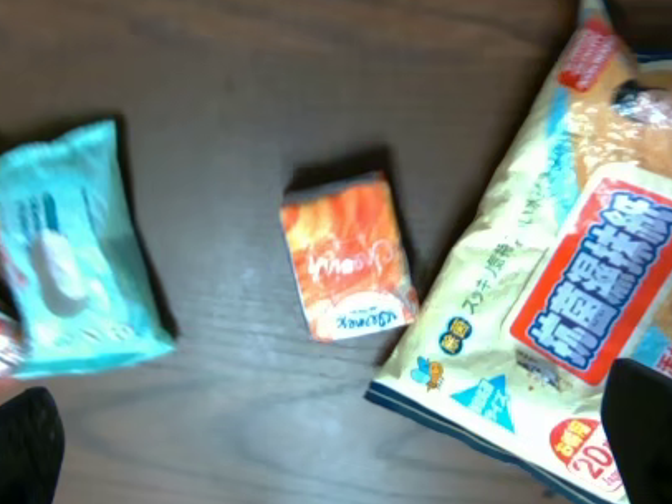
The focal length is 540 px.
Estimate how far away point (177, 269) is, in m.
0.29
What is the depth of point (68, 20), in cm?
25.3
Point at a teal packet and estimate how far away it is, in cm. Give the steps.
Location: (45, 194)
Edge pixels: (28, 145), (89, 372)
Size in the image = √((89 − 28)² + (372 − 145)²) = 235 px
True size ≈ 12.0 cm
Distance from the camera = focal length × true size / size in the image = 540 × 12.0 / 235 = 27.6 cm
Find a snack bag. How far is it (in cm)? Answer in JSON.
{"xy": [667, 193], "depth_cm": 21.8}
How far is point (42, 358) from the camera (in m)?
0.28
